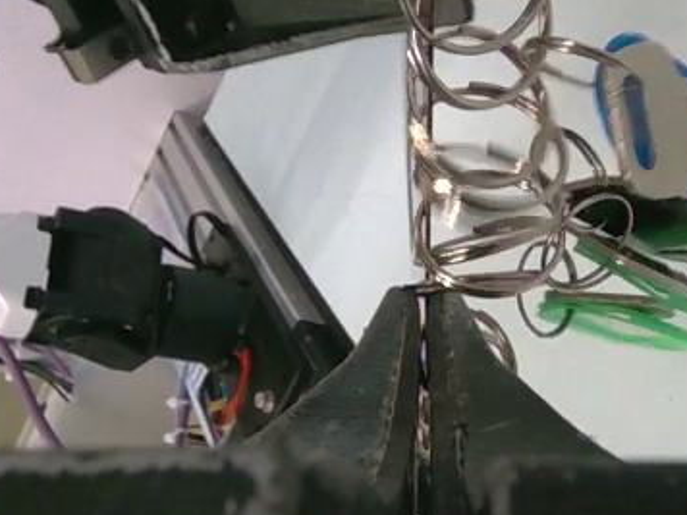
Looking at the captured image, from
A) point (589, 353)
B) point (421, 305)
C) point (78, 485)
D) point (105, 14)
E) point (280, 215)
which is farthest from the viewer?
point (280, 215)

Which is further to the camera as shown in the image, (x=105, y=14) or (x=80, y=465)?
(x=105, y=14)

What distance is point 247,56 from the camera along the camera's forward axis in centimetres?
19.2

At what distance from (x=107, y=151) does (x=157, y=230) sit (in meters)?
0.106

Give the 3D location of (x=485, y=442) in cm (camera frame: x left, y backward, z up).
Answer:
(-1.4, -7.8, -1.7)

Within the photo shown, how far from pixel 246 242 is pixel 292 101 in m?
0.114

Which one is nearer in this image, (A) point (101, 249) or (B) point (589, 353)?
(B) point (589, 353)

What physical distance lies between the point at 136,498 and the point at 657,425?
313 mm

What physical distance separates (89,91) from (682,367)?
64.5 centimetres

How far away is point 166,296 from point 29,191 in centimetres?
34.7

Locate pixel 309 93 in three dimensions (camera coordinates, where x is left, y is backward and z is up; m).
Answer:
(0.024, -0.617, 0.122)

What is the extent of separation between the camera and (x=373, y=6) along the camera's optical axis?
172mm

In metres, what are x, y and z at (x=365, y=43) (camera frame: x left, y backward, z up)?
(-0.016, -0.563, 0.147)

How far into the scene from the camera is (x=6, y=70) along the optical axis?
2.500 feet

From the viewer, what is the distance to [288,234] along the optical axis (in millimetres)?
592

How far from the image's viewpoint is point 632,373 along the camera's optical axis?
328 mm

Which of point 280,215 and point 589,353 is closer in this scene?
point 589,353

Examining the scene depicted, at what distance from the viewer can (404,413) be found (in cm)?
9.0

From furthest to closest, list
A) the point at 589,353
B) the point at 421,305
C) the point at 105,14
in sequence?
the point at 589,353, the point at 105,14, the point at 421,305

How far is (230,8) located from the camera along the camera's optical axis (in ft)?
0.633

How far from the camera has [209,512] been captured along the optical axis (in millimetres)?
34

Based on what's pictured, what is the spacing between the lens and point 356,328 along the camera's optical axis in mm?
499
